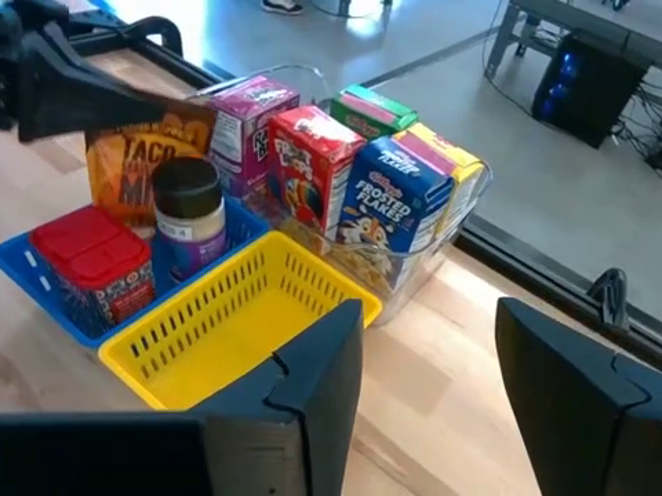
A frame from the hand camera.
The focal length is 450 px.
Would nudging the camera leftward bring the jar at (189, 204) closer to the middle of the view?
yes
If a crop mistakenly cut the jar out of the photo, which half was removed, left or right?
left
